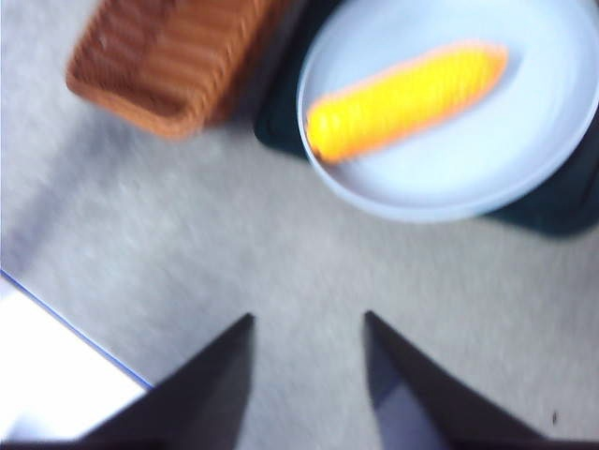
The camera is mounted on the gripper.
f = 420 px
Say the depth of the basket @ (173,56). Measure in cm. Roughly 42.8 centimeters.
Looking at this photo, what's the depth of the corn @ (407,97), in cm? The camera is 27.7 centimeters from the corn @ (407,97).
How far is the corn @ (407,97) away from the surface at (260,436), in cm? It's about 26.0 centimeters.
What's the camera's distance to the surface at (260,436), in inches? That's 12.2 inches.
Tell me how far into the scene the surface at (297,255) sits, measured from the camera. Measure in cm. About 33.1 centimeters.
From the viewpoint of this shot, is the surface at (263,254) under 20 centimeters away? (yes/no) No.
